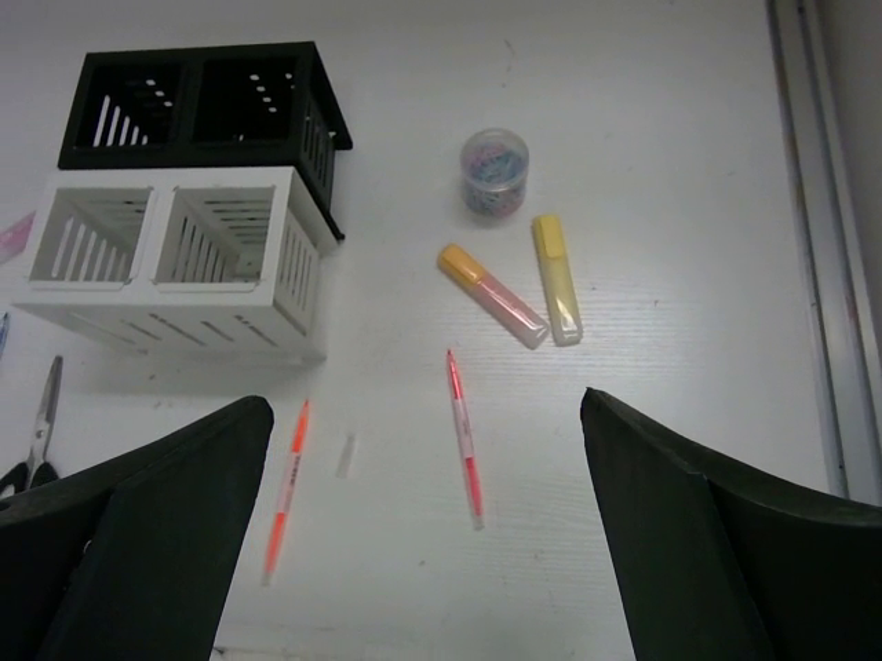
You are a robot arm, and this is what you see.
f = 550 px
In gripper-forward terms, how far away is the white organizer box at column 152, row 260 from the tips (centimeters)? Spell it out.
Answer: Nineteen centimetres.
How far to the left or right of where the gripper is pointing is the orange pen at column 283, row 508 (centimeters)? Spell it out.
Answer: Twelve centimetres left.
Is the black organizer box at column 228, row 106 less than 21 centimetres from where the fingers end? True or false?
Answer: False.
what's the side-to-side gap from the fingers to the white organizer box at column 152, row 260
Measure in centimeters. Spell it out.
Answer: Nineteen centimetres left.
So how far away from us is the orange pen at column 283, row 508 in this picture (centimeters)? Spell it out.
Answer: Forty-four centimetres.
